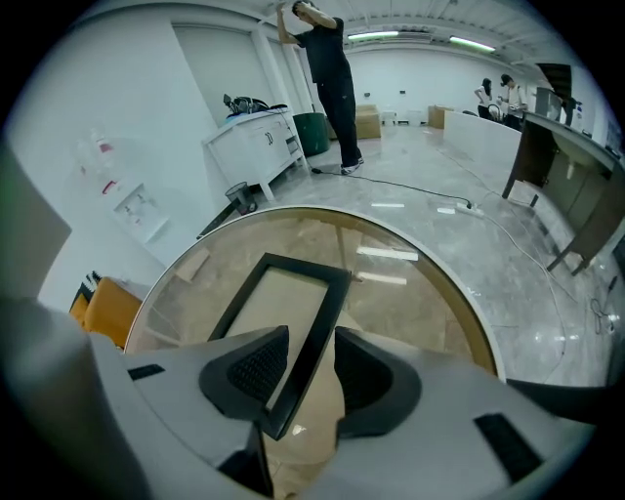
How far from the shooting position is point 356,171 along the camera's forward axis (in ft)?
4.605

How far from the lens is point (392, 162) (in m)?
1.388

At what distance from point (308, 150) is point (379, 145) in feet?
3.869

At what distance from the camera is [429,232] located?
692 millimetres

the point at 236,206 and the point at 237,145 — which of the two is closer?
the point at 237,145

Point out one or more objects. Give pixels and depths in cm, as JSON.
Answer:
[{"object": "tabletop", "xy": [429, 283], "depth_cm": 13.7}]

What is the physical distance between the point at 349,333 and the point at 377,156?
7.076ft

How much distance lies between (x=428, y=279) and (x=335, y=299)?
10.8cm

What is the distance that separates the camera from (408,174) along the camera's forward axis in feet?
3.759

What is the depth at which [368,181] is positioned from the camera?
1.205 metres

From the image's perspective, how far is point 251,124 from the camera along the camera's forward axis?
999 mm

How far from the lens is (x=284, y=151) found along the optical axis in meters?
1.495

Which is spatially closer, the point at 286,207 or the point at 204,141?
the point at 286,207

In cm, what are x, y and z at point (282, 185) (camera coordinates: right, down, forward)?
(-34.9, -84.3, 164.3)

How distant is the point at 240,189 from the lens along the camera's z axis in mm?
1227

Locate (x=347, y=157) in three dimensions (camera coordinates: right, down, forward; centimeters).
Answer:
(36.3, -102.2, 135.5)

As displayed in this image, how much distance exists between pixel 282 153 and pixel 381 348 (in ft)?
6.178

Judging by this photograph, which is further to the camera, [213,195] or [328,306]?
[213,195]
